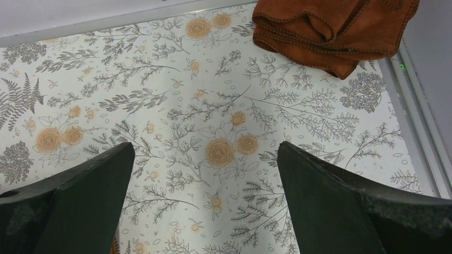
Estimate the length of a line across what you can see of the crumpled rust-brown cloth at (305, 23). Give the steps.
Actual span ≈ 19.8 cm
Endpoints: (251, 19), (403, 31)
Span in pixels = √((403 - 251)² + (31 - 19)²) = 152 px
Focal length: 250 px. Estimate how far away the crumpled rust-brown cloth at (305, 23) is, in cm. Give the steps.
Depth = focal length · actual span / span in pixels = 250 · 19.8 / 152 = 32.6 cm
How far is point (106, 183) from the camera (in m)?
0.11
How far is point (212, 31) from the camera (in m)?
0.41
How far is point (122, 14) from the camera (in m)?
0.43
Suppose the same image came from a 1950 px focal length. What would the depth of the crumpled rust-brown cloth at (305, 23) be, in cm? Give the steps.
Depth = focal length · actual span / span in pixels = 1950 · 19.8 / 152 = 254.0 cm
